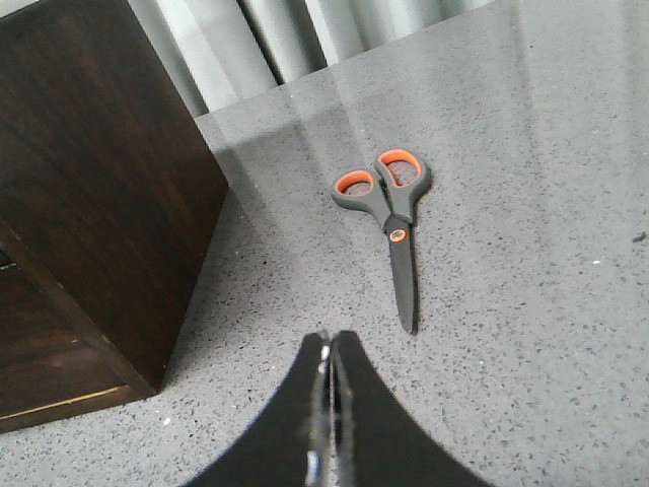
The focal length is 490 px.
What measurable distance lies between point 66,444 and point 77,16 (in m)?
0.273

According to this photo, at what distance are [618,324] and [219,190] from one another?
1.192 ft

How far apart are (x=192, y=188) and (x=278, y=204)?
0.076 meters

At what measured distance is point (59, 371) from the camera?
0.964 feet

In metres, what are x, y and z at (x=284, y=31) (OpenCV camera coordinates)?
(-0.061, -0.280, 0.696)

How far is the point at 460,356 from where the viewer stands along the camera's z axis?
0.254 m

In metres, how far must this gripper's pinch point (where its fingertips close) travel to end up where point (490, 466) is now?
0.129

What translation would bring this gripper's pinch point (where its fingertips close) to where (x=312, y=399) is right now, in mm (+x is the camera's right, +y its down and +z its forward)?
(-3, -4, -35)

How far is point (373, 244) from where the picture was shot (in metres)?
0.354

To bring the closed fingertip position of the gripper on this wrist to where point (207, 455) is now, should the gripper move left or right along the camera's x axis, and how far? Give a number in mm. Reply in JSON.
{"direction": "left", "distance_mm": 64}

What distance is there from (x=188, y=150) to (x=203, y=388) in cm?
22.4

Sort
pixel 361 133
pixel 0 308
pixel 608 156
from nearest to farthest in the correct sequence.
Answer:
1. pixel 0 308
2. pixel 608 156
3. pixel 361 133

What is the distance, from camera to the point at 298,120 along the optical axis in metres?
0.600

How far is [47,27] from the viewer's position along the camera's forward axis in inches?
11.77

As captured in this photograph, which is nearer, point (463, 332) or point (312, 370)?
point (312, 370)

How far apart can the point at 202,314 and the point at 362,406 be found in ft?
0.975

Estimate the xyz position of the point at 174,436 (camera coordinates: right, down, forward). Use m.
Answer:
(-0.086, 0.114, 0.279)

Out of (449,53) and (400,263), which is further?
(449,53)

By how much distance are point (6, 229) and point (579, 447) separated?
0.268 meters

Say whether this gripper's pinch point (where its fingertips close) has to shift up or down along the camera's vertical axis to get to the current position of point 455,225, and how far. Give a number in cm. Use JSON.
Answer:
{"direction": "up", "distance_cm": 3.7}

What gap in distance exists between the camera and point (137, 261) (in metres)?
0.323

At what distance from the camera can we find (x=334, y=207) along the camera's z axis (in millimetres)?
413

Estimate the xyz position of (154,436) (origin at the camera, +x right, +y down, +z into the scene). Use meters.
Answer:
(-0.099, 0.116, 0.285)

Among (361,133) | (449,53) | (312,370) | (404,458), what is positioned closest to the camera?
(404,458)

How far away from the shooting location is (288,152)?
0.538 m

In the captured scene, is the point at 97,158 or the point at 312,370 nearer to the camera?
the point at 312,370

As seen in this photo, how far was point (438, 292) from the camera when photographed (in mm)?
295
